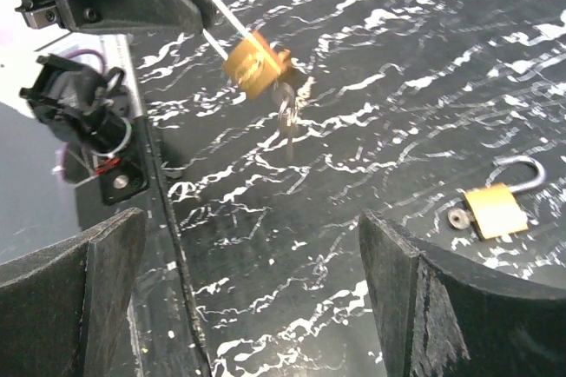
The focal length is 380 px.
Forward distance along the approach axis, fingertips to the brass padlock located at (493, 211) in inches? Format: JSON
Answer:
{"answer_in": 4.5}
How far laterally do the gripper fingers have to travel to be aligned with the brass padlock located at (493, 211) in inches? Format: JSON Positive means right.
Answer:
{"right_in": 8.7}
